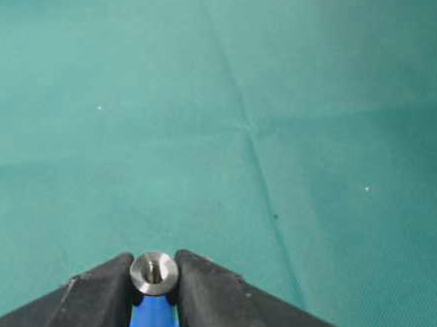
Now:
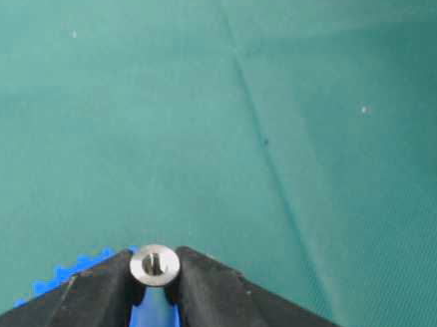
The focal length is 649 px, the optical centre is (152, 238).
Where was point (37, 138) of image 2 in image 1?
[61, 204]
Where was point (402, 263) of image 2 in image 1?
out of view
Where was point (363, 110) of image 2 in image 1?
[366, 189]
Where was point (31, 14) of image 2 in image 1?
[59, 87]
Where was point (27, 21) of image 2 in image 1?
[56, 94]
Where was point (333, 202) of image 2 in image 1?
[337, 276]
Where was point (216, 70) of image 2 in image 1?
[230, 146]
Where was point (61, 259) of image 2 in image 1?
hidden
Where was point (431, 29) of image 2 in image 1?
[432, 113]
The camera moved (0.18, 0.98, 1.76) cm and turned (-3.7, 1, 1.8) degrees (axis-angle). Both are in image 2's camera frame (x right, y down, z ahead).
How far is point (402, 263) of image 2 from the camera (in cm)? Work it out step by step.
Same point in image 1: out of view, so can't triangulate
Estimated depth ≈ 23.4 cm
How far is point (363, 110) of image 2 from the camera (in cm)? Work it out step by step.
Same point in image 1: (366, 189)
Lens distortion: small
Without the rotation = (366, 189) rotated by (3.7, -1, -1.8) degrees = (353, 140)
Parallax in y = 140 − 110 = 30 px
Pixels from centre = 140 − 238 = -98 px
Depth = (focal length × move down − pixels from centre × move ahead) / parallax = (649 × 0.98 − (-98) × 1.76) / 30 = (636.02 − (-172.48)) / 30 = 808.5 / 30 = 26.9 cm
